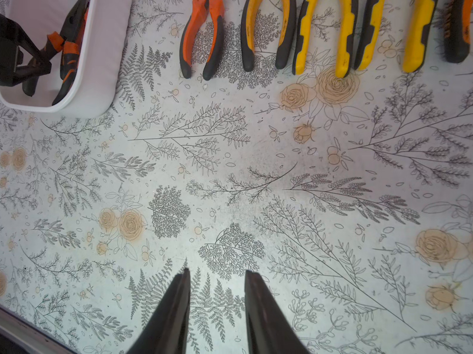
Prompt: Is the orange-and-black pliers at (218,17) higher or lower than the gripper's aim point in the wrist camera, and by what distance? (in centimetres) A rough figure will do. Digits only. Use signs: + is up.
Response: 14

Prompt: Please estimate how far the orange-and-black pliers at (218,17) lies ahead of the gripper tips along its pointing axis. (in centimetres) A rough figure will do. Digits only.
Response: 22

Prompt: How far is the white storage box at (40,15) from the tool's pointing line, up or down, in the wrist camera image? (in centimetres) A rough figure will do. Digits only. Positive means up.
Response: 15

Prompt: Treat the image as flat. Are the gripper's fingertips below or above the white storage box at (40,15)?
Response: below

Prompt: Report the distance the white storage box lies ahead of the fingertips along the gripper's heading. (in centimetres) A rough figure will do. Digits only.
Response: 30

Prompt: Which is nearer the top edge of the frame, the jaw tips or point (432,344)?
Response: the jaw tips

